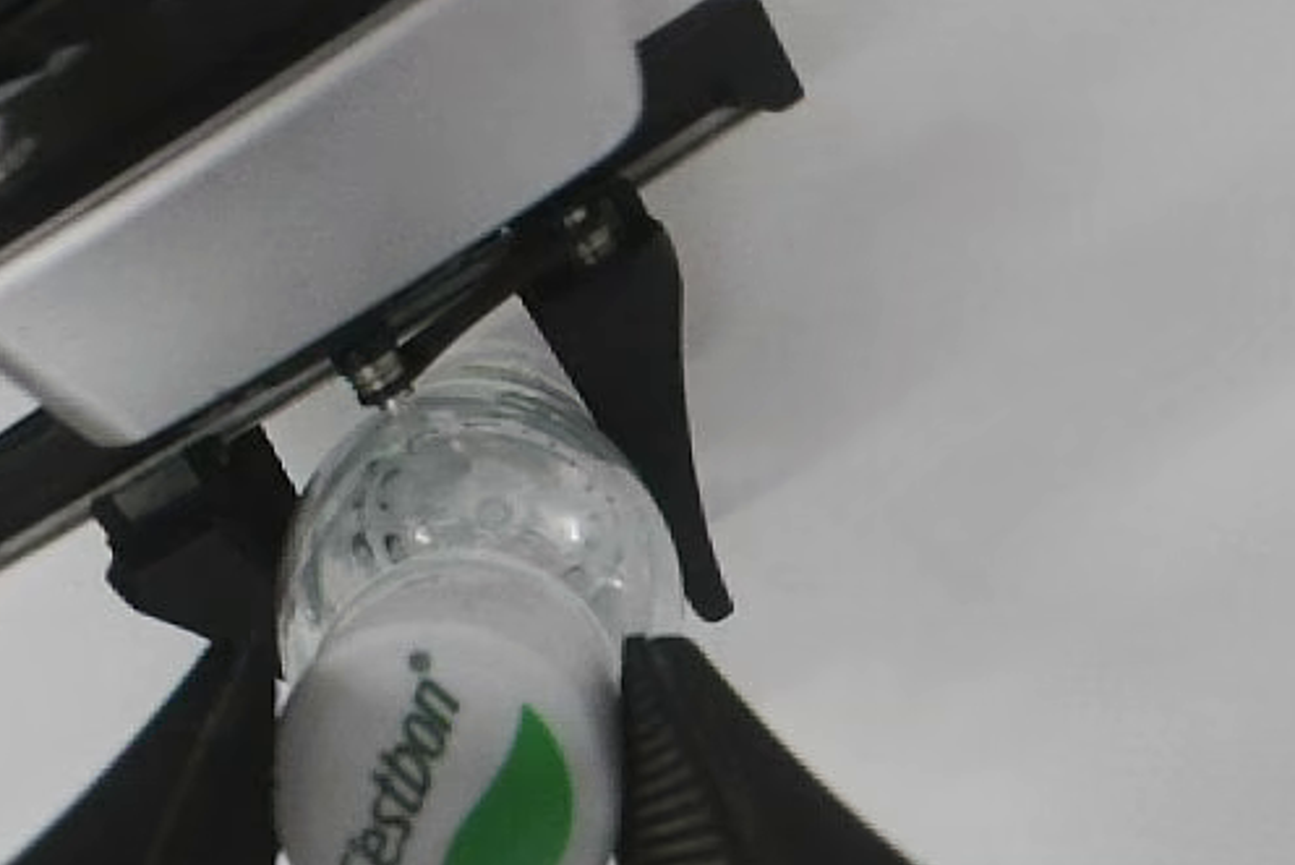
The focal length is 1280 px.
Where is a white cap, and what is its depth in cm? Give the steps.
Location: (450, 730)
Endpoints: (278, 760), (620, 760)
Size in the image = 620 − 278 = 342 px
Real size ≈ 2.9 cm
Depth = focal length × real size ÷ size in the image = 1280 × 2.9 ÷ 342 = 10.9 cm
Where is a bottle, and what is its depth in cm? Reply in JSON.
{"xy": [392, 769], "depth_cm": 10.8}
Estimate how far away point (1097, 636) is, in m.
0.27
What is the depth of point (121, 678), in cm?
29.5
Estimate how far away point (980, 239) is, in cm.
26.5
